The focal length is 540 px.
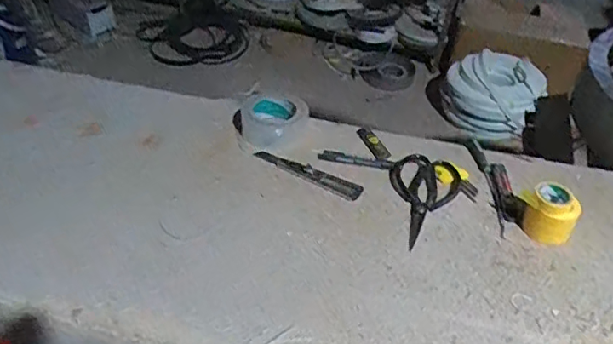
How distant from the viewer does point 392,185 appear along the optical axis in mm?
847

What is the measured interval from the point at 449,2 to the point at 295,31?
77.9cm

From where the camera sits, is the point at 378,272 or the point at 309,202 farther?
the point at 309,202

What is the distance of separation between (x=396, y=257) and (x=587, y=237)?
27.9 centimetres

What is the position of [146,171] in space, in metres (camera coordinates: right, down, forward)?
(-0.309, -0.001, 1.044)

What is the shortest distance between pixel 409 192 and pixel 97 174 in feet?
2.111

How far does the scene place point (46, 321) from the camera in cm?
67.5

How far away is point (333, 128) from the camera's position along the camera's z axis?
3.103 ft

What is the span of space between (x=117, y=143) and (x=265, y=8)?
1646mm

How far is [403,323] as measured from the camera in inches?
26.09

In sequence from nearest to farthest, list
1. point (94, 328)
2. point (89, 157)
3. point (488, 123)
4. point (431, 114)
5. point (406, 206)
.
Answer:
point (94, 328) → point (406, 206) → point (89, 157) → point (488, 123) → point (431, 114)

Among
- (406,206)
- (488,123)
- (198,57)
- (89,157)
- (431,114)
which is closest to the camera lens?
(406,206)

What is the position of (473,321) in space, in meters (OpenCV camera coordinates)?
(0.206, 0.184, 0.665)

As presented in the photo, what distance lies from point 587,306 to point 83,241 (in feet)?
3.428

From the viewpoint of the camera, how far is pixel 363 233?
78.6 centimetres

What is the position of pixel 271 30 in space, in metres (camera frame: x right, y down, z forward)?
(-0.171, -0.687, 2.614)

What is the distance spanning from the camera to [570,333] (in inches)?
25.82

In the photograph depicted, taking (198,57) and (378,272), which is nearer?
(378,272)

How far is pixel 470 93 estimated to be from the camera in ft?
7.828

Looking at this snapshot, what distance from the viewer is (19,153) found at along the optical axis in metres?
1.103

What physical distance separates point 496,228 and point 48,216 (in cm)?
99.4

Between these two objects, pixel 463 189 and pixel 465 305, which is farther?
pixel 463 189

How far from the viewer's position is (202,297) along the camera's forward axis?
27.85 inches
